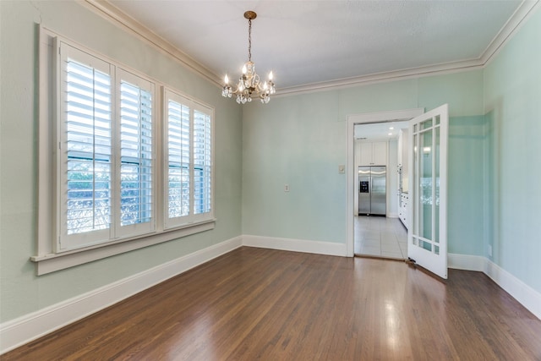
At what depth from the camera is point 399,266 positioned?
3.74m

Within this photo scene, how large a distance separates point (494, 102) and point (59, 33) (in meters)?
4.79

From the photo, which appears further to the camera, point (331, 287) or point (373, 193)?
point (373, 193)

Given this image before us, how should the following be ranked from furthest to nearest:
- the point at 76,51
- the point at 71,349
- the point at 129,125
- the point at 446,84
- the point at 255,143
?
the point at 255,143
the point at 446,84
the point at 129,125
the point at 76,51
the point at 71,349

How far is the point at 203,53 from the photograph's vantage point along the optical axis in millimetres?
3377

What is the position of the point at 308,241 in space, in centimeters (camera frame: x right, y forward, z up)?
(68, 451, -109)

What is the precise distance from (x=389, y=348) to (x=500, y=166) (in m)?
2.70

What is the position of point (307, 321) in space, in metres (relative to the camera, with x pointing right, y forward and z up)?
(0.33, 2.26, -1.27)

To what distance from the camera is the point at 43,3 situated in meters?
2.01

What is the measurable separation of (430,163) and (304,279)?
96.3 inches

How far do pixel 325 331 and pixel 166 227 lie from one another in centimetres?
215

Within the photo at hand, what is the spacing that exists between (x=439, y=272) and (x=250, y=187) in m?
3.27

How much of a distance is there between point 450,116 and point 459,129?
0.24m

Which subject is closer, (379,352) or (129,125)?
(379,352)

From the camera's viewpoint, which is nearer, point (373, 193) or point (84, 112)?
point (84, 112)

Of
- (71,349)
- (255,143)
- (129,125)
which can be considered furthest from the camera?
(255,143)

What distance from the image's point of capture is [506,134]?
2.93m

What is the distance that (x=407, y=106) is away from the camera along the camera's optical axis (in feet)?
12.9

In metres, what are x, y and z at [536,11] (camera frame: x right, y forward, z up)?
(2.49, 2.35, 1.58)

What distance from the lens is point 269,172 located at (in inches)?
190

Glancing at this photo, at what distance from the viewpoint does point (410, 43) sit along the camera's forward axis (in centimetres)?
310

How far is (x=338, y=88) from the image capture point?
4328mm

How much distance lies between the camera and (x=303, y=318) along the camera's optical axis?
2312 mm
